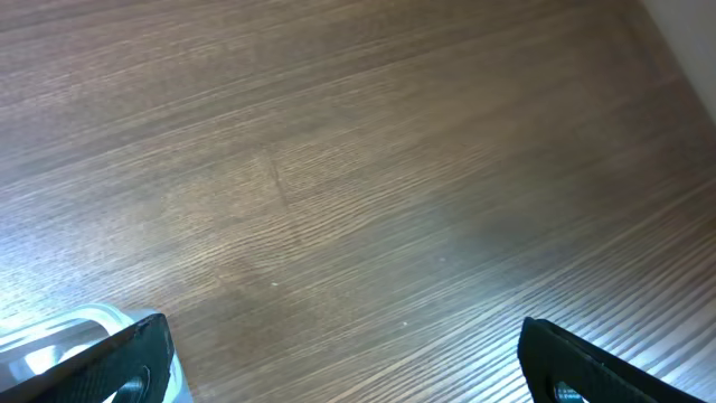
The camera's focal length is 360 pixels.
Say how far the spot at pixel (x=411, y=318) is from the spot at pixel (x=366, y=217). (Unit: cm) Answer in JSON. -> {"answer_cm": 9.9}
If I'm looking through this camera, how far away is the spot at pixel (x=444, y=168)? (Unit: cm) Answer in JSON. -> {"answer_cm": 35.9}
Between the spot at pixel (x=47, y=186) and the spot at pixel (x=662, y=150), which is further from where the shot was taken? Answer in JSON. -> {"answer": "spot at pixel (x=662, y=150)"}
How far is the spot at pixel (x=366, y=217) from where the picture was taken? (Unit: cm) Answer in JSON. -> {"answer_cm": 33.6}
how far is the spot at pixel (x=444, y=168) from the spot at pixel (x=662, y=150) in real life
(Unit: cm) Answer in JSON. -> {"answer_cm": 26.5}
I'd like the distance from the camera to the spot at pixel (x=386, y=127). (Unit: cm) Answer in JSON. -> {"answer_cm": 35.7}
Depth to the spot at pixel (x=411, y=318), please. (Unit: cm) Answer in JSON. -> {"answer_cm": 32.6}
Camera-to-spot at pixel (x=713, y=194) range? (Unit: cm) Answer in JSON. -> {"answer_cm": 40.6}
